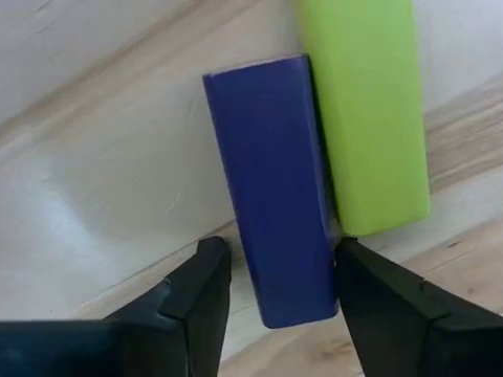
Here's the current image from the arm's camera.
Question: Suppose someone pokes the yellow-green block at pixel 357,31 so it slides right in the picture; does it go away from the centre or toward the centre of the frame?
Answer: away from the centre

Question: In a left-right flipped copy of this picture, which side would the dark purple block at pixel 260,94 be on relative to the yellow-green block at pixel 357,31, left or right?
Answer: right

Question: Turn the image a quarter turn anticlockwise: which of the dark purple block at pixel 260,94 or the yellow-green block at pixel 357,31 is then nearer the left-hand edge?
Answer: the yellow-green block

